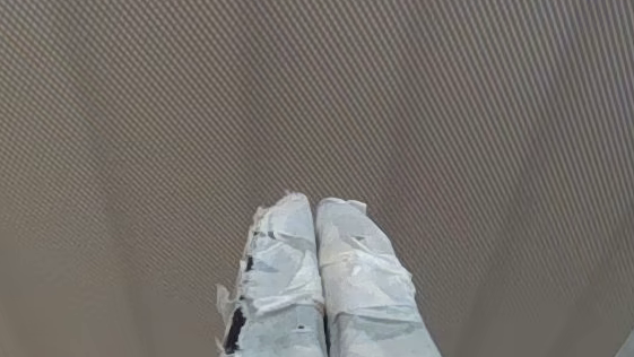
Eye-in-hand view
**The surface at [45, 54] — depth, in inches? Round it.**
8

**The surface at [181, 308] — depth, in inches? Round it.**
11

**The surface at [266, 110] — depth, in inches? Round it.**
9

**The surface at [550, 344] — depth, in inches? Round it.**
13

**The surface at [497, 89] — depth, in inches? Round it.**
9

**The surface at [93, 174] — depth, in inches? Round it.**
9

